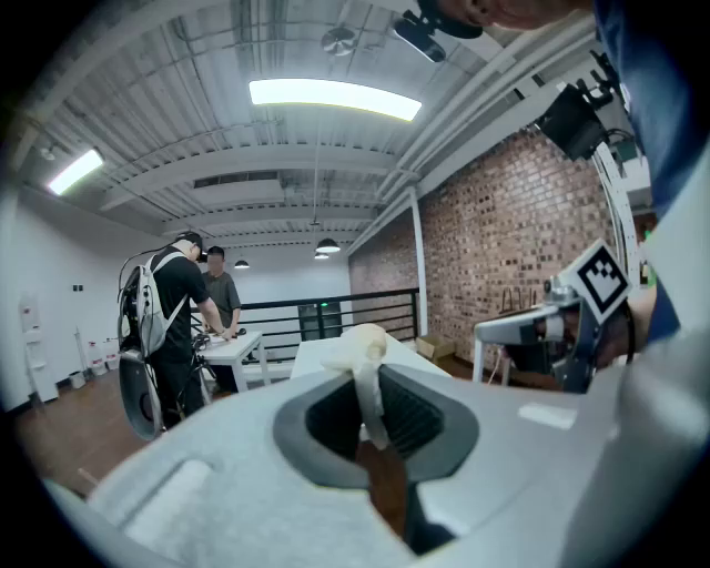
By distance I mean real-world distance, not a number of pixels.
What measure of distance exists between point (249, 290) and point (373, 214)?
486.9 cm

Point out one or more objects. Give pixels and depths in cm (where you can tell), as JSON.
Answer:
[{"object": "brick wall", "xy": [499, 239], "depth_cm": 125.4}, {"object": "tissue", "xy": [363, 354]}]

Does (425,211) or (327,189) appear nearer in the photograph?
(425,211)

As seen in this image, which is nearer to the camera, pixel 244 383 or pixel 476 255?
pixel 244 383

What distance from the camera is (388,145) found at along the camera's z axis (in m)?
1.862

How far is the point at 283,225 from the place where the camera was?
176.65 inches

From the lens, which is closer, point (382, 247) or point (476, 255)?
point (476, 255)

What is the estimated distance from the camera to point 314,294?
5971 mm

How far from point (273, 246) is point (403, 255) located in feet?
15.753

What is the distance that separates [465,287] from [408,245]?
127.2 centimetres

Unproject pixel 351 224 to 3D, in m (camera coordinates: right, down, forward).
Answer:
(-0.308, -1.725, 4.816)

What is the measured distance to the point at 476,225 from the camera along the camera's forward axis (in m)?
1.478

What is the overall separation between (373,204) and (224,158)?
300.0 cm

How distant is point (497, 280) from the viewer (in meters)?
1.327

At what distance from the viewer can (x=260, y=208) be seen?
10.340 feet

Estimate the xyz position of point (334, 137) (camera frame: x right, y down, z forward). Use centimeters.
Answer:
(-33.3, -179.9, 166.2)

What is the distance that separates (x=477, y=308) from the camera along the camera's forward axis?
1.572m

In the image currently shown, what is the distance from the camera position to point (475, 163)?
1.303 m
